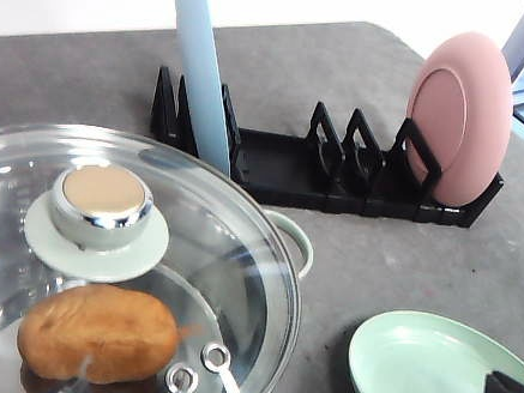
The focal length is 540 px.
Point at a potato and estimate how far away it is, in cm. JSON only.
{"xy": [106, 324], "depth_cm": 33.1}
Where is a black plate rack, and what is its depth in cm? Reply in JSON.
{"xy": [319, 171], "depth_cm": 65.9}
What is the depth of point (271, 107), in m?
0.764
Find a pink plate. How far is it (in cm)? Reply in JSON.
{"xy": [461, 102], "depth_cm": 59.0}
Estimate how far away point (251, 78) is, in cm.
80.0
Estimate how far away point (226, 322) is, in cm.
41.1
